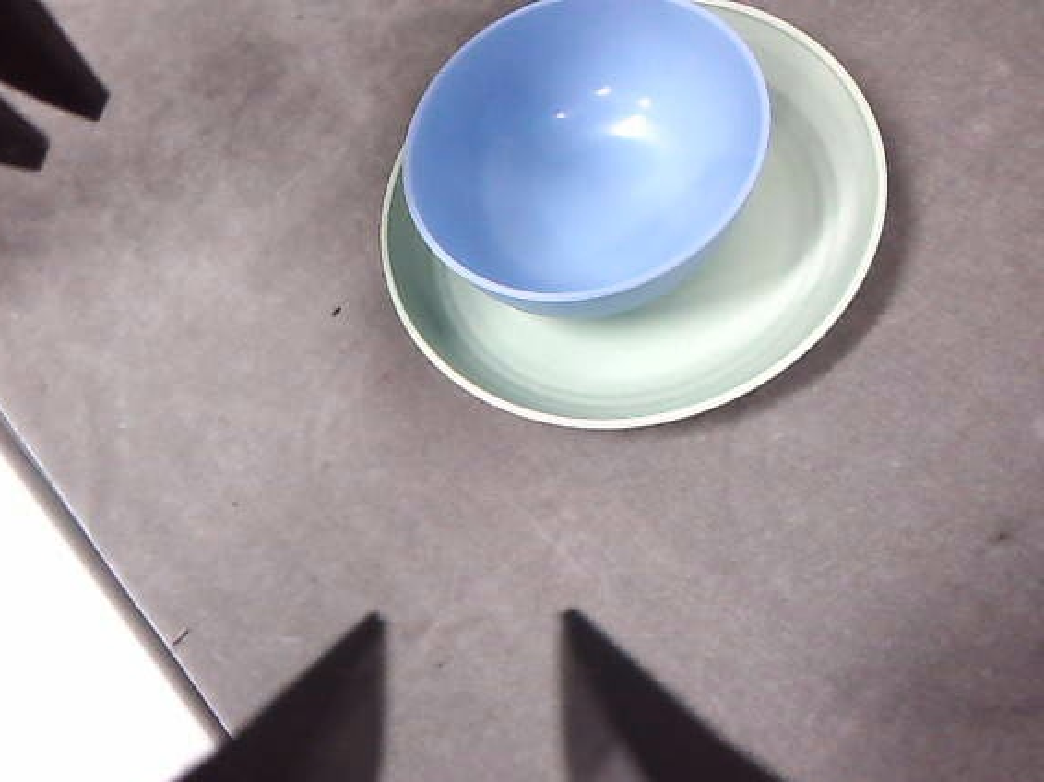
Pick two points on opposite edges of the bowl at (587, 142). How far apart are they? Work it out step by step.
Physical span ≈ 13.5 cm
Edge pixels: (404, 157), (762, 157)
Apparent span = 762 − 404 = 358 px
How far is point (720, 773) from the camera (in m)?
0.078
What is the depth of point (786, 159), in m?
0.348
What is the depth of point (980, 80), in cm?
34.2
